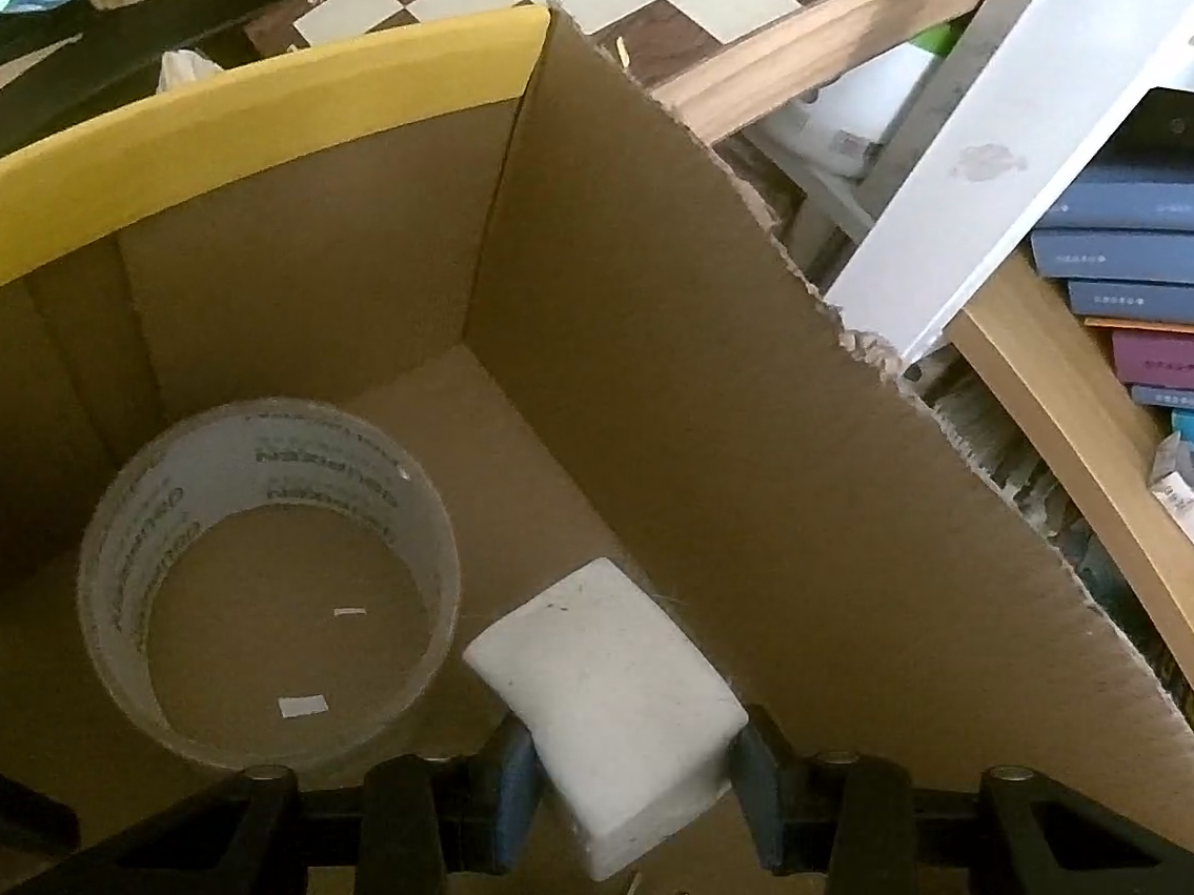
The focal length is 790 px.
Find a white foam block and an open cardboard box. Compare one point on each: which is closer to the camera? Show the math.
White foam block: at (608, 699), depth ≈ 13.5 cm
Open cardboard box: at (661, 342), depth ≈ 16.3 cm
Comparison: 13.5 < 16.3
Closer to the camera: white foam block
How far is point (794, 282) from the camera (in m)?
0.13
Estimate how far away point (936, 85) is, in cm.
27.5
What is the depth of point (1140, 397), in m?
0.27
